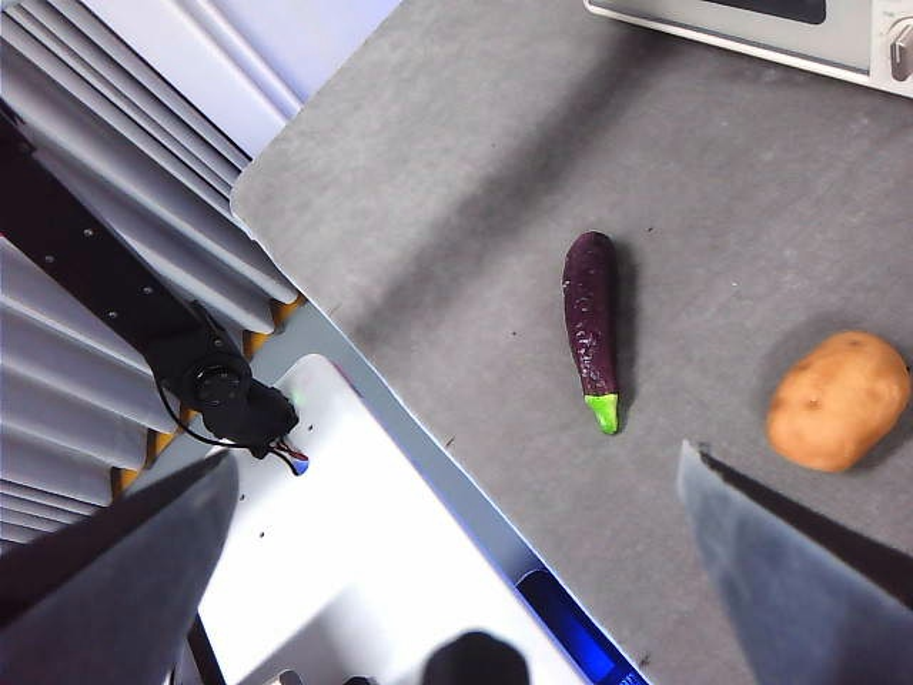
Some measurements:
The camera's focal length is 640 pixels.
**From the camera's perspective, if the gripper moves sideways to knock the eggplant aside, is the gripper side closest to the eggplant its left or right?
a) left b) right**
b)

**To slide the potato away from the eggplant, which way do I push it, left or right, from the camera's view?
a) left b) right**
b)

**Turned upside down by a half turn, would the image show the potato in its right half?
a) no b) yes**
a)

**In image coordinates where y increases downward, which object has the smaller y value: the eggplant or the potato?
a) the potato b) the eggplant**
b)

